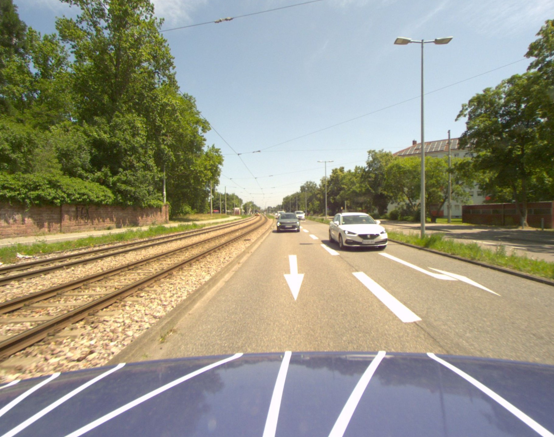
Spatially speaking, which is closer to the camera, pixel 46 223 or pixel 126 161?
pixel 46 223

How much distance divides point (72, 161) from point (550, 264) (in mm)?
26959

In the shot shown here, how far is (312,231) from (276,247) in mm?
11614

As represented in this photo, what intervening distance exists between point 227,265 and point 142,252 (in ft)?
15.2

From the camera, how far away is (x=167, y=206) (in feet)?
108

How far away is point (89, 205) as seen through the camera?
20.8 m

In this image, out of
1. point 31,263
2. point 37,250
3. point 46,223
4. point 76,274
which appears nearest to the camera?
point 76,274

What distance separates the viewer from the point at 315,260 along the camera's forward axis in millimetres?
9468

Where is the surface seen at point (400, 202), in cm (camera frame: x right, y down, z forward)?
(2380, -309, 5183)

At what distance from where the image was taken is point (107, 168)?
2479cm

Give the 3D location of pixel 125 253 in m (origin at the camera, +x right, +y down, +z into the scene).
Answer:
(-6.35, 1.46, 12.03)

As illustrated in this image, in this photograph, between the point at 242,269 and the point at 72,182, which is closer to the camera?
the point at 242,269

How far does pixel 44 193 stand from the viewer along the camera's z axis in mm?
16581

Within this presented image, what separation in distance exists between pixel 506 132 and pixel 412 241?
17.5m

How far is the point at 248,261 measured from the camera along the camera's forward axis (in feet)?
31.5

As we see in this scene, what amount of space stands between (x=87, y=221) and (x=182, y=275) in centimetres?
1781

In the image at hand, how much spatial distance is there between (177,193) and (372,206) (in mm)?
41080

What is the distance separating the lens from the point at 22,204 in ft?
52.0

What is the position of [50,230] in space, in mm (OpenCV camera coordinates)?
(-13903, 717, 17746)

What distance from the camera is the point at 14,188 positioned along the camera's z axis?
14970 millimetres

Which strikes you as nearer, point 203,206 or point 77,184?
point 77,184

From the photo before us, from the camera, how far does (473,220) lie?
99.1 feet

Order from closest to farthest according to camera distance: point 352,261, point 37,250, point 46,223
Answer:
point 352,261 < point 37,250 < point 46,223
